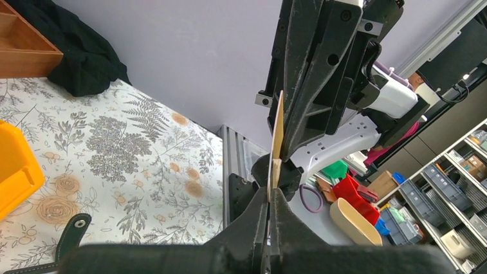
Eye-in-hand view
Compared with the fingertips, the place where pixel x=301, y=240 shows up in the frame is lower.
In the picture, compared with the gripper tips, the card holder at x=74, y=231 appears lower.
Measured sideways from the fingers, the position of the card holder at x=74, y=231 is 215 mm left.
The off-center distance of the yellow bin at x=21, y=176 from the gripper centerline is 260 mm left.
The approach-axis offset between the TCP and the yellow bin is 85 mm.
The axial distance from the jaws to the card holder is 48 mm.
